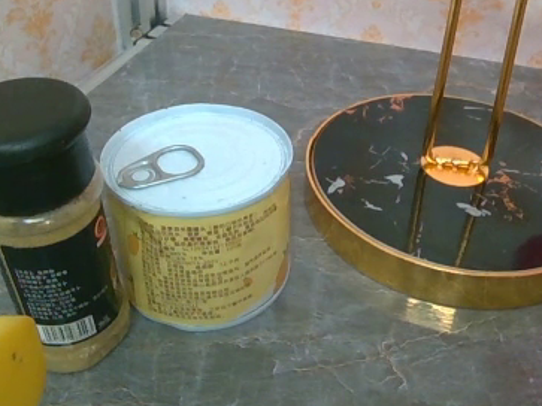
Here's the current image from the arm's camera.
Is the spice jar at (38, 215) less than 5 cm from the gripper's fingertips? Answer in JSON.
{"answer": false}

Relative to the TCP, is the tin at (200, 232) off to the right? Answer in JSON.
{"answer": false}

